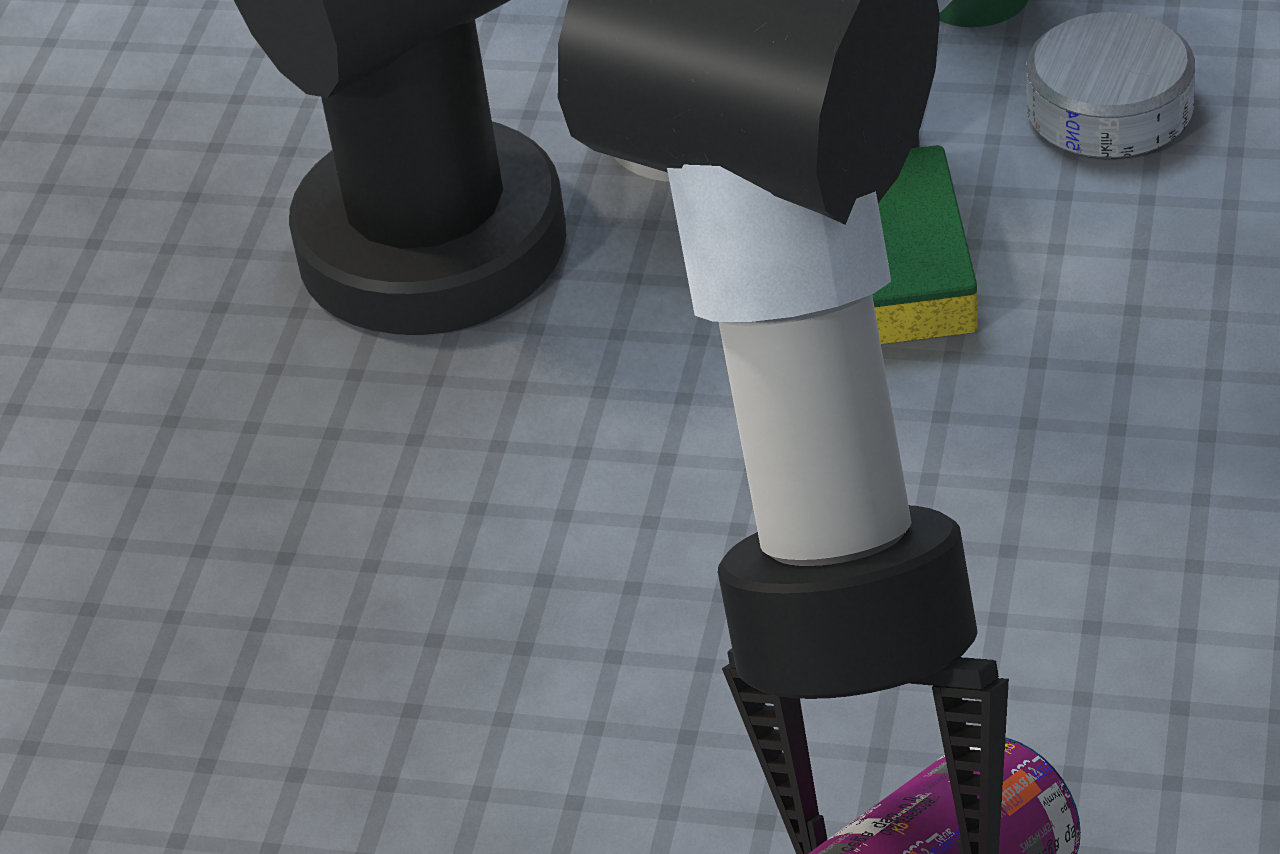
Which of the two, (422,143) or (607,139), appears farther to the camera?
(422,143)

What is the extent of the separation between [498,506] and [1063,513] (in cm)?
25.9

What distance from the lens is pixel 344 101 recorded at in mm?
1444

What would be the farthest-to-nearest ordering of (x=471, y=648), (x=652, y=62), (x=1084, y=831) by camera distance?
(x=471, y=648), (x=1084, y=831), (x=652, y=62)

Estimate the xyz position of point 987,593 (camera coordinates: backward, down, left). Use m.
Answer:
(-1.348, 0.073, -0.153)

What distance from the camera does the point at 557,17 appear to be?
5.514 ft

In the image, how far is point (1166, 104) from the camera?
153.0 centimetres

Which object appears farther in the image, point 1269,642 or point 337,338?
point 337,338

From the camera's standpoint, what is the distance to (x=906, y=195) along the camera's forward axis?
4.913 ft

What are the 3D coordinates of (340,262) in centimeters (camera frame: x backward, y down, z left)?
(-149.6, -8.1, 14.7)

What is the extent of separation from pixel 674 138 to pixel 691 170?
1.2 cm

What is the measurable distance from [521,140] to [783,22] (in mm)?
734

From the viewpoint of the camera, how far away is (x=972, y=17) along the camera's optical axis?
5.361 ft

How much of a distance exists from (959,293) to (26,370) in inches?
18.18

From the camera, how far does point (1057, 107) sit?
1.537 m

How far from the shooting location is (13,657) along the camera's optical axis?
4.517 feet

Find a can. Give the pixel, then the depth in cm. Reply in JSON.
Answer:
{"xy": [1110, 85], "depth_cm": 153.7}

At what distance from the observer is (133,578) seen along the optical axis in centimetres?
140.5
